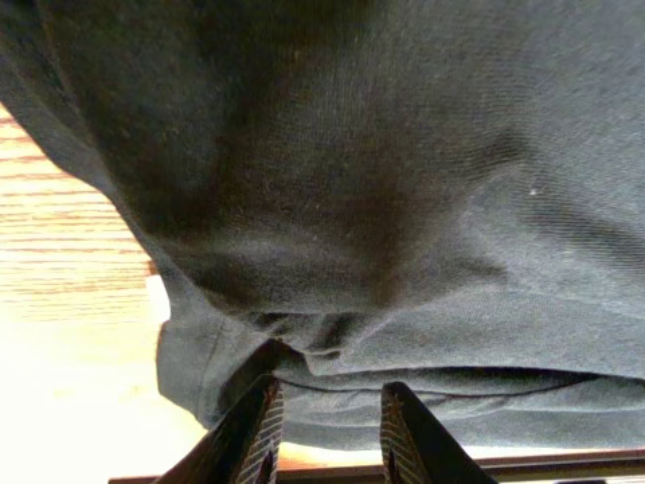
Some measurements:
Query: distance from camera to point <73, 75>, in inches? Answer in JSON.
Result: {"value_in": 3}
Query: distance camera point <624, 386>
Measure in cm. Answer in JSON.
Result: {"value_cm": 18}
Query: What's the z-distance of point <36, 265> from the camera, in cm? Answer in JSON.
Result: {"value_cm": 13}
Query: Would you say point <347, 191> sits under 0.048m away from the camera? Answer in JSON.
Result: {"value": false}
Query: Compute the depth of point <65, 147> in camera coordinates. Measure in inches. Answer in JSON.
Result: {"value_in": 4}
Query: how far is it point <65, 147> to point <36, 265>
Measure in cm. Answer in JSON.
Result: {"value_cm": 5}
